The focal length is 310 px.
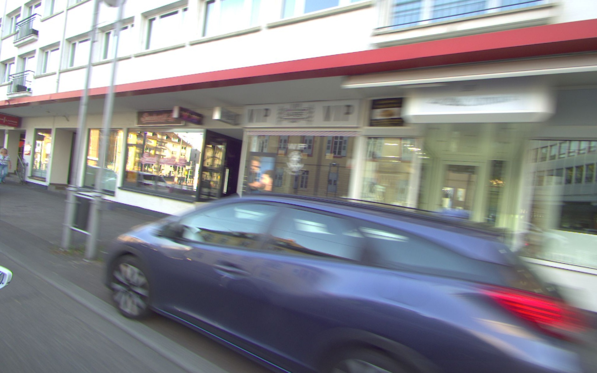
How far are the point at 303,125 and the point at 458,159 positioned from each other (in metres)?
3.88

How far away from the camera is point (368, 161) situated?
21.1 ft

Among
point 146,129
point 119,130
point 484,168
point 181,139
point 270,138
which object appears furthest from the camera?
point 119,130

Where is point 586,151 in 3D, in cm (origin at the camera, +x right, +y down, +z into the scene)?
(468, -69, 501)

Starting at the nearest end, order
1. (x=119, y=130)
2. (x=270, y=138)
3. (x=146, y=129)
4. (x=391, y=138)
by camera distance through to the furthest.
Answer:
(x=391, y=138) < (x=270, y=138) < (x=146, y=129) < (x=119, y=130)

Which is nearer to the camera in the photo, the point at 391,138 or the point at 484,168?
the point at 391,138

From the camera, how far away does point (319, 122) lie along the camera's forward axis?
22.2 feet

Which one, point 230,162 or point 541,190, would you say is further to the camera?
point 230,162

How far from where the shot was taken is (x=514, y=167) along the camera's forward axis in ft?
22.6

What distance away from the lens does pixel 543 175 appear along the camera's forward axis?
485 centimetres

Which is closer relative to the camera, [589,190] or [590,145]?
[590,145]

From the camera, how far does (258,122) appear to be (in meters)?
7.61

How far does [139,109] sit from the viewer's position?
10.2 metres

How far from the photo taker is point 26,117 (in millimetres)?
15885

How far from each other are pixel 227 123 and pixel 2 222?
5428mm

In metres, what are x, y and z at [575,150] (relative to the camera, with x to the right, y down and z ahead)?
(4.09, -0.64, 4.55)

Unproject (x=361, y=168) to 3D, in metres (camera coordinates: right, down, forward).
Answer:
(1.27, -0.52, 6.30)

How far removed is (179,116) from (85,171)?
7032 mm

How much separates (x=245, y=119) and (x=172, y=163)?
3286 mm

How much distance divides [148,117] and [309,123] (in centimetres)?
623

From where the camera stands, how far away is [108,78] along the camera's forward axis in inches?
186

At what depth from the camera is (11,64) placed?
18.8 m

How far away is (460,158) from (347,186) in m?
7.55
